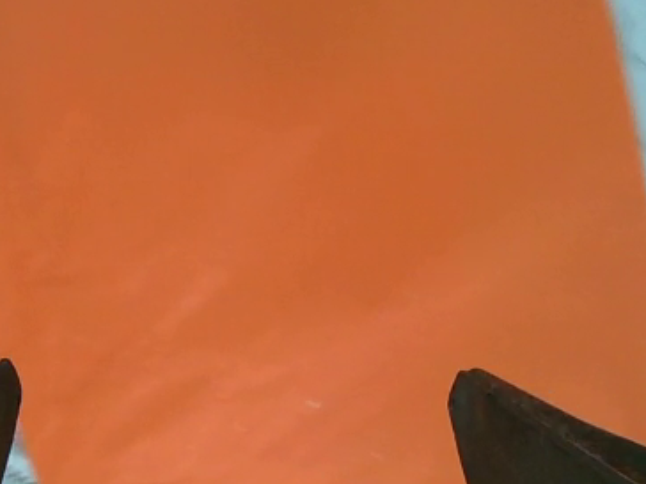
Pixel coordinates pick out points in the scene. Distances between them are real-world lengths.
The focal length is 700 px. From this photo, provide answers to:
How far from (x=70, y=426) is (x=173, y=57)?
0.17 metres

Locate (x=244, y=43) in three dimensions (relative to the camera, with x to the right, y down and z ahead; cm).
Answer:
(-3.1, -7.6, 27.1)

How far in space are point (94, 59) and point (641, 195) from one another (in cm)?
21.4

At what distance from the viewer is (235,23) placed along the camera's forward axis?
0.27 m

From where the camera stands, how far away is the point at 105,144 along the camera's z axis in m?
0.28

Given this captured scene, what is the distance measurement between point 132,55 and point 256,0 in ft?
0.18

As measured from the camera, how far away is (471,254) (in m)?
0.28

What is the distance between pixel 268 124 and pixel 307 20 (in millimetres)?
41

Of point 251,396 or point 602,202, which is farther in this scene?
point 251,396

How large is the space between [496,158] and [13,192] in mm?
200

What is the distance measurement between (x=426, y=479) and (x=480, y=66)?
0.548ft

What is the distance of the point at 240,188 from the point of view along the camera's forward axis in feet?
0.93

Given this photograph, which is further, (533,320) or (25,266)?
(25,266)

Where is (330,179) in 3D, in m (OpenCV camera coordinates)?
(0.002, -0.024, 0.277)

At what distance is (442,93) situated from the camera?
26.7 cm

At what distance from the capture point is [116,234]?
0.956ft

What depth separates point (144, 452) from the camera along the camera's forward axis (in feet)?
1.02

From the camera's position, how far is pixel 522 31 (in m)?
0.26

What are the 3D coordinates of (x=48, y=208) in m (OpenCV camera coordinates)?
(-0.119, -0.015, 0.293)

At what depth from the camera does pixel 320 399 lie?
29.5 cm
